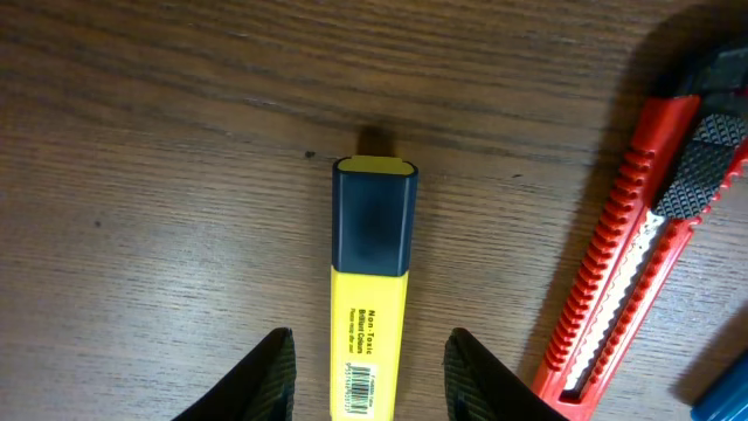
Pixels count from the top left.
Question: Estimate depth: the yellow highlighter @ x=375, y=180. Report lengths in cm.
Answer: 10.4 cm

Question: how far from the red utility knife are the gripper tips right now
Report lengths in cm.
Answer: 9.7 cm

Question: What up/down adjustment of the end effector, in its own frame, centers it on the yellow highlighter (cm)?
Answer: up by 3.4 cm

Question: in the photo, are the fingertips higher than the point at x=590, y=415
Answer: yes

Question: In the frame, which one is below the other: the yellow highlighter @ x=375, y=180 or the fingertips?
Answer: the fingertips

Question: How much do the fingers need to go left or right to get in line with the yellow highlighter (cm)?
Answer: right by 0.1 cm

